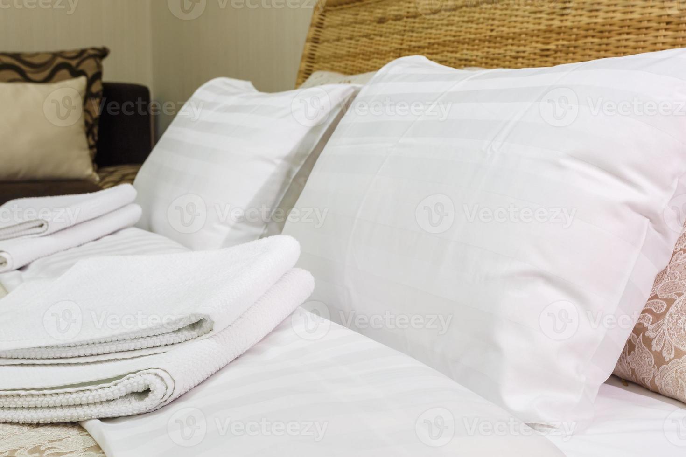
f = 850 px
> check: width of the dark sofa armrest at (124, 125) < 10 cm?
no
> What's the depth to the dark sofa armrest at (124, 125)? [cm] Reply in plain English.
The camera sees the dark sofa armrest at (124, 125) at a depth of 357 cm.
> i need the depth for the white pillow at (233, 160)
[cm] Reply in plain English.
The camera sees the white pillow at (233, 160) at a depth of 209 cm.
